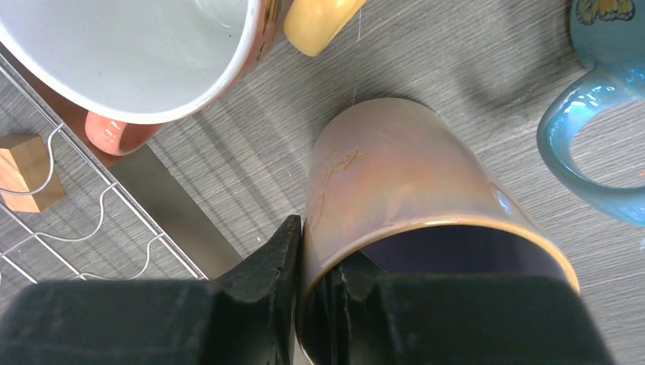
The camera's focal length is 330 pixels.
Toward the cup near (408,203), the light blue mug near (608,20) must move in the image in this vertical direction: down.
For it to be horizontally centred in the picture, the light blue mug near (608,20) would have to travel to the left.
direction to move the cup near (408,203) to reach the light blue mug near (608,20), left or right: right
